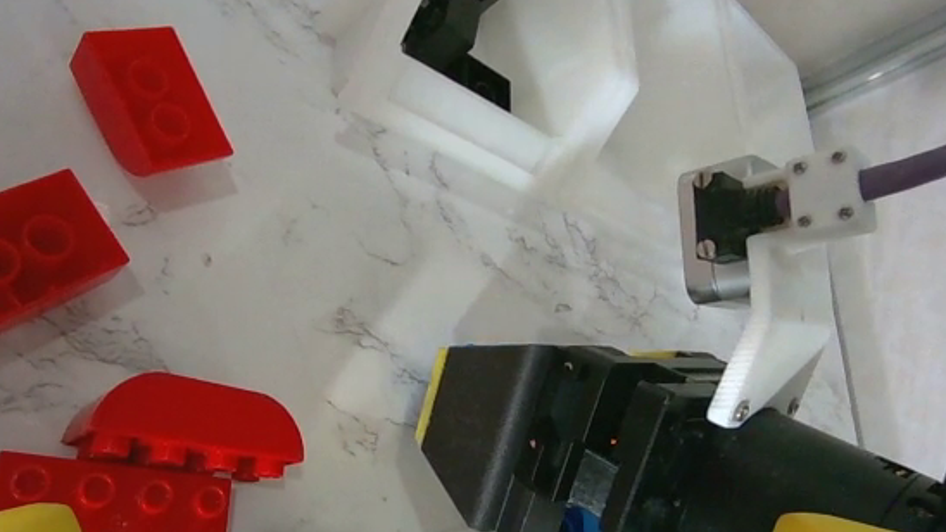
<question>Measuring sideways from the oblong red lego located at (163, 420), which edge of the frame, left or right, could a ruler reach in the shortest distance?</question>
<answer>left</answer>
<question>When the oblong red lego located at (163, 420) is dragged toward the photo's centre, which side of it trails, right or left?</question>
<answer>left</answer>
